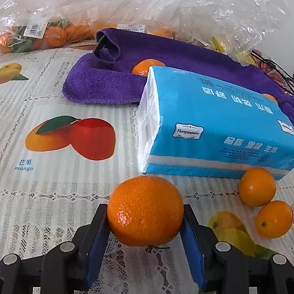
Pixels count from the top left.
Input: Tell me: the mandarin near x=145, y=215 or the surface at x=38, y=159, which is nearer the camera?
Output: The mandarin near x=145, y=215
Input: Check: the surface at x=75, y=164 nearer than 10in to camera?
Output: Yes
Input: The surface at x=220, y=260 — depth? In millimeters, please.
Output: About 64mm
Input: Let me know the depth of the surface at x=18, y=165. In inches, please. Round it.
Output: About 5in
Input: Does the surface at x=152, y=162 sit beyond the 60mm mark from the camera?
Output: Yes
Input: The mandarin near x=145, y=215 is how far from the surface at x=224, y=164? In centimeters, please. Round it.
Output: About 9cm
